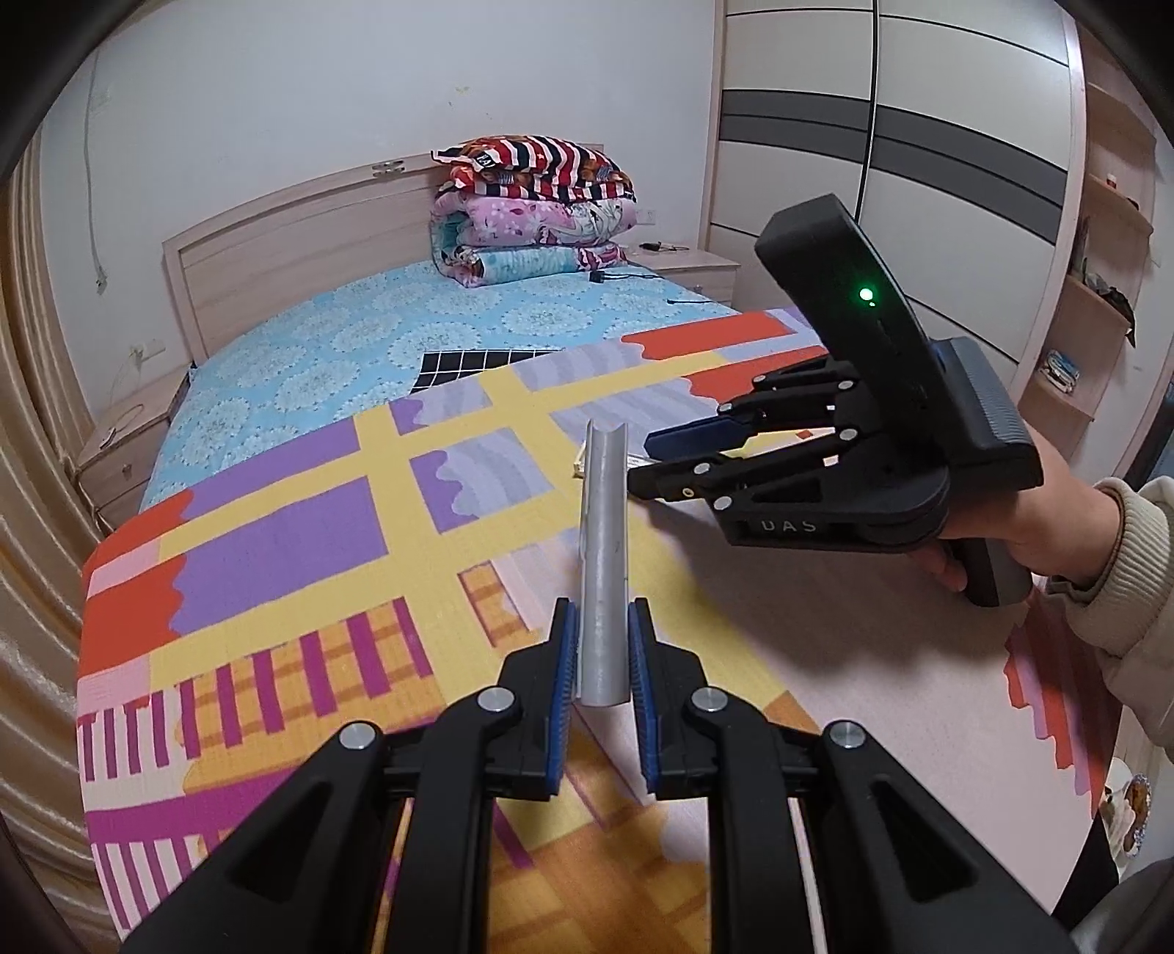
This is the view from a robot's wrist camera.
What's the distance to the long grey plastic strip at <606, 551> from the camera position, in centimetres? approx. 13.4 cm
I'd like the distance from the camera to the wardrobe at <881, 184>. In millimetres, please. approx. 1170 mm
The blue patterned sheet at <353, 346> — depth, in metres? approx. 0.964 m
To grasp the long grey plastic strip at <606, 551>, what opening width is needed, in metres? approx. 0.014 m
